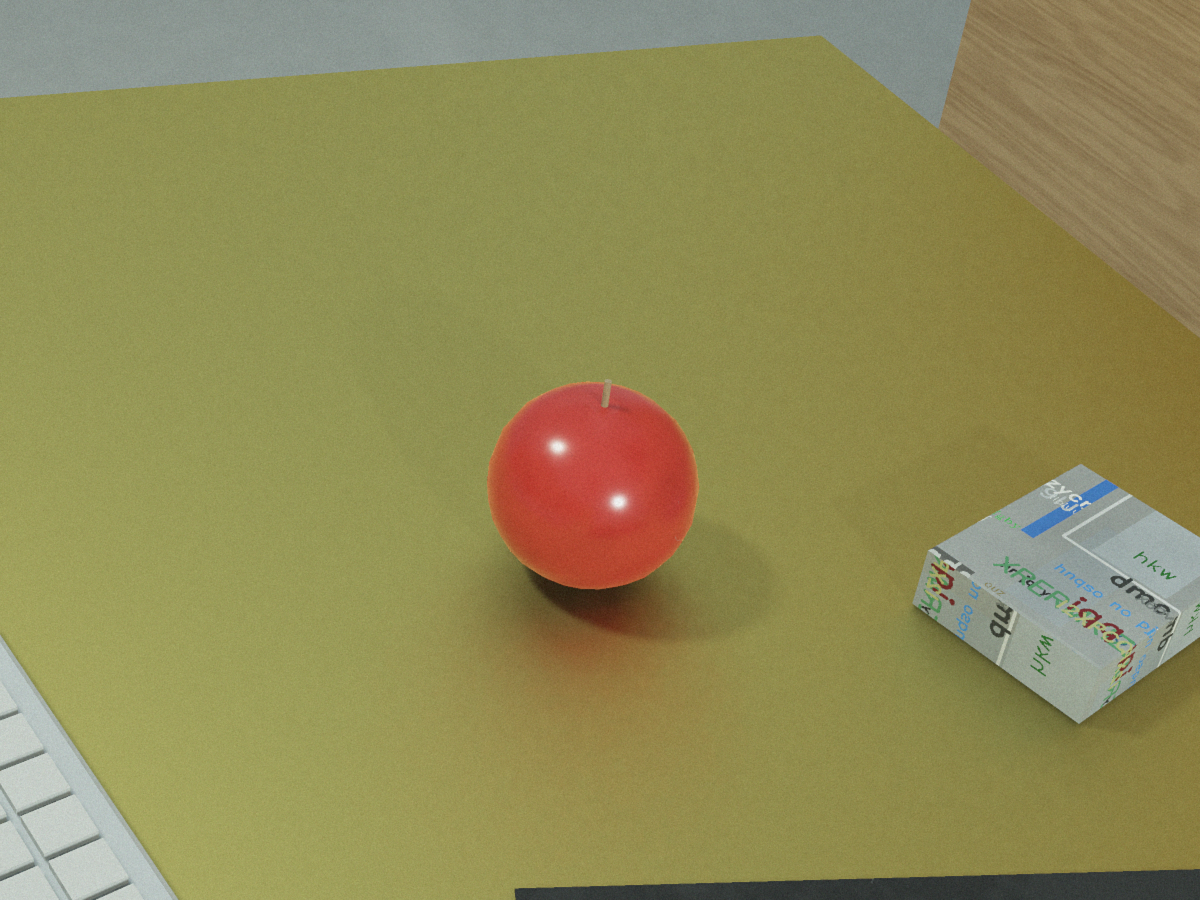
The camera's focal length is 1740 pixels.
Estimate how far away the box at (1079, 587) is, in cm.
61.2
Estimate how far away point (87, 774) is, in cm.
51.0
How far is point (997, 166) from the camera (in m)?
1.129
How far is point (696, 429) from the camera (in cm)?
71.5
